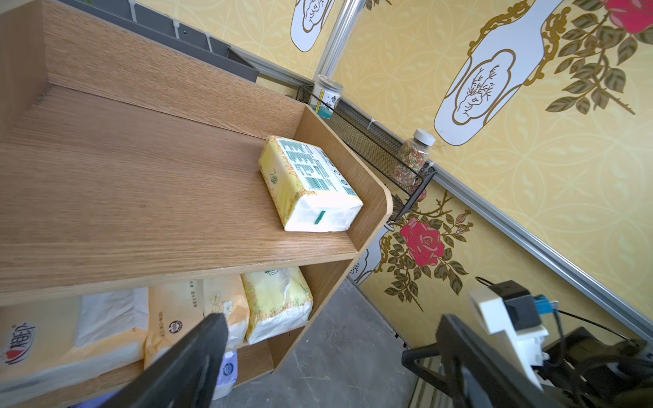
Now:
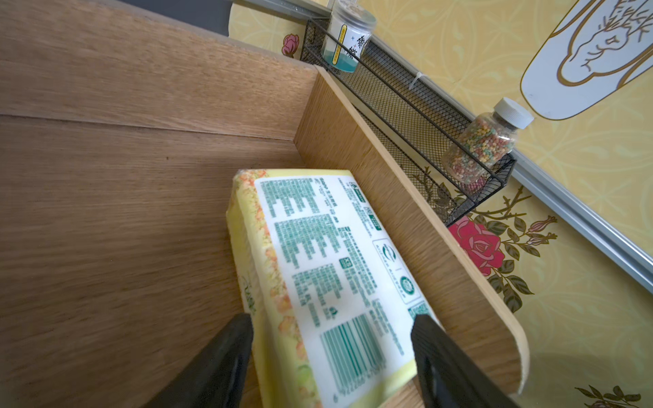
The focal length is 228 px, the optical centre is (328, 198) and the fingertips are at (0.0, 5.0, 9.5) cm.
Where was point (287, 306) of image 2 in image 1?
[292, 169]
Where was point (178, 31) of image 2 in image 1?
[242, 81]
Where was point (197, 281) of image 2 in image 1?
[247, 182]
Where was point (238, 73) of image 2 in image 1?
[264, 102]
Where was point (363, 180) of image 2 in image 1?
[327, 151]
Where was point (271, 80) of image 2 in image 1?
[280, 107]
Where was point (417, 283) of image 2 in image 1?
[349, 184]
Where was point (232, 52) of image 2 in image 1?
[263, 92]
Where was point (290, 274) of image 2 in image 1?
[292, 162]
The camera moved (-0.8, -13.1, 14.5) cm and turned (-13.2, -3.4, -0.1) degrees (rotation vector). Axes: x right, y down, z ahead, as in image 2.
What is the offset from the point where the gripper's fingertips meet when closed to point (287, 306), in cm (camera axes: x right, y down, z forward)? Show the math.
Same point in image 1: (292, 169)
Lens distortion: small
Without the rotation = (292, 169) rotated by (13.2, 3.4, 0.1) degrees = (304, 113)
Parallax in y = 113 - 306 = -193 px
Pixels from centre = 113 - 198 = -85 px
Depth = (focal length * move down - pixels from centre * move ahead) / parallax = (228 * (-13.1) - (-85) * 14.5) / (-193) = (-2986.8 - (-1232.5)) / (-193) = -1754.3 / (-193) = 9.1 cm
Right of the camera ≈ -1.6 cm
Down from the camera ≈ 4.1 cm
From the fingertips = (right, down, depth) - fingertips = (-1.6, 4.1, 9.1) - (0.0, 5.0, 9.5) = (-1.6, -0.9, -0.4) cm
Is that point where the fingertips would close? maybe
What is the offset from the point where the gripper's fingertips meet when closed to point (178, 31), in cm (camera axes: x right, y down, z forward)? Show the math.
Same point in image 1: (242, 81)
Lens distortion: small
Without the rotation = (242, 81) rotated by (13.2, 3.4, 0.1) degrees = (245, 8)
Parallax in x = 245 - 178 = 67 px
Pixels from centre = 245 - 328 = -83 px
Depth = (focal length * move right - pixels from centre * move ahead) / parallax = (228 * (-0.8) - (-83) * 14.5) / 67 = (-182.4 - (-1203.5)) / 67 = 1021.1 / 67 = 15.2 cm
Right of the camera ≈ -10.0 cm
Down from the camera ≈ -10.4 cm
From the fingertips = (right, down, depth) - fingertips = (-10.0, -10.4, 15.2) - (0.0, 5.0, 9.5) = (-10.0, -15.4, 5.7) cm
Is that point where the fingertips would close? no
